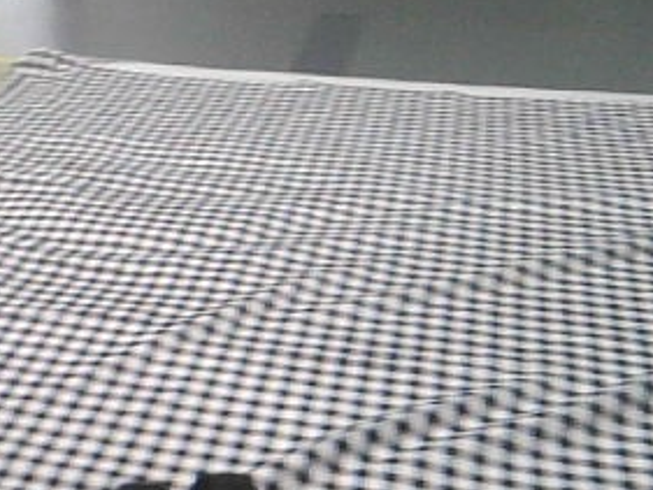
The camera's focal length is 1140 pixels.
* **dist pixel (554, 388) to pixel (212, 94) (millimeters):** 814
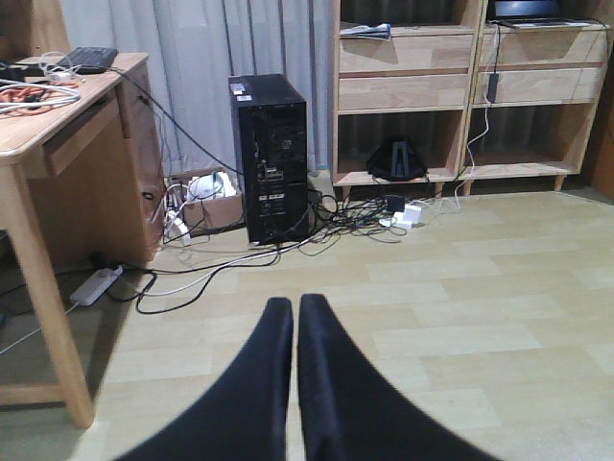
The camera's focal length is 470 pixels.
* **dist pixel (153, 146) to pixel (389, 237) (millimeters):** 1037
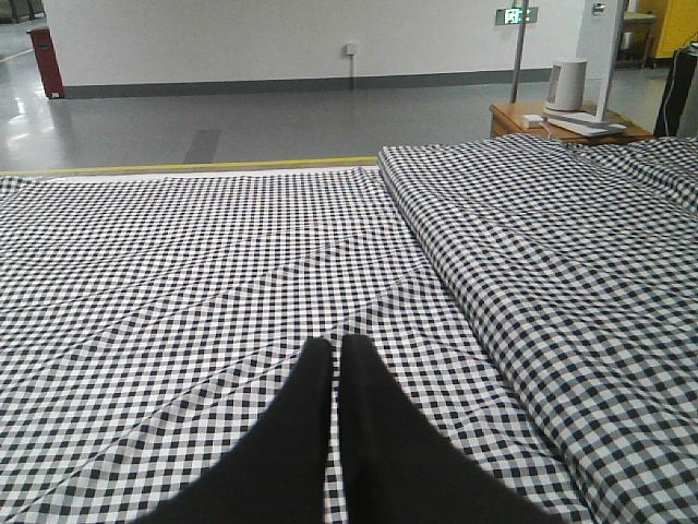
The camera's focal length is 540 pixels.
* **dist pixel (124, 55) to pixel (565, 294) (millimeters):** 4628
